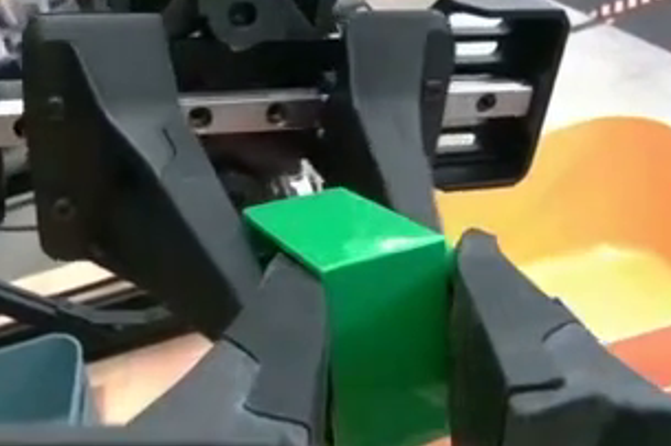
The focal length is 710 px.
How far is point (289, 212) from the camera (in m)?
0.123
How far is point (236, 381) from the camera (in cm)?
6.6
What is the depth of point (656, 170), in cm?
55.1
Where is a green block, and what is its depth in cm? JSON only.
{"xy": [379, 258], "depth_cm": 9.6}
